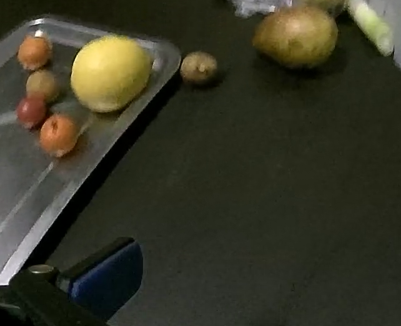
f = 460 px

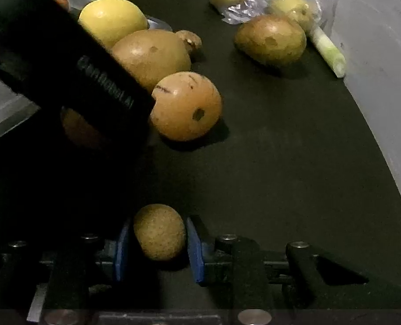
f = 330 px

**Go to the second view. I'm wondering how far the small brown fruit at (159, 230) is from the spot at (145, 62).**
About 12.6 cm.

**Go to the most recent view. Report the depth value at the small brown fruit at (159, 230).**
That's 13.9 cm.

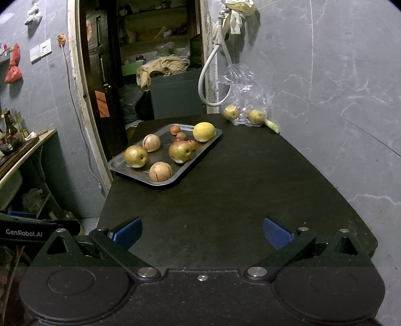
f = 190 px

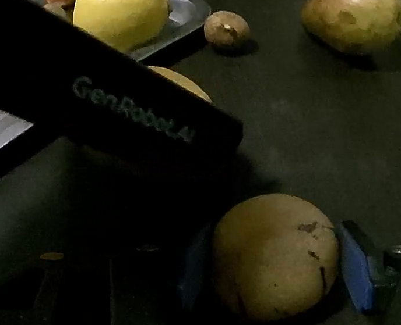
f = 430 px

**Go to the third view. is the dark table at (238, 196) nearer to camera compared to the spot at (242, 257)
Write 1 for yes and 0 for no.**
0

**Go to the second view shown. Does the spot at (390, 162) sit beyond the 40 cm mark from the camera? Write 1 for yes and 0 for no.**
0

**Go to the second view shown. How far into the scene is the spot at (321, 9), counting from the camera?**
It's 33.8 cm away.

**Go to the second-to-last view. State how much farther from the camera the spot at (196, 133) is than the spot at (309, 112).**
Something like 11.1 cm.

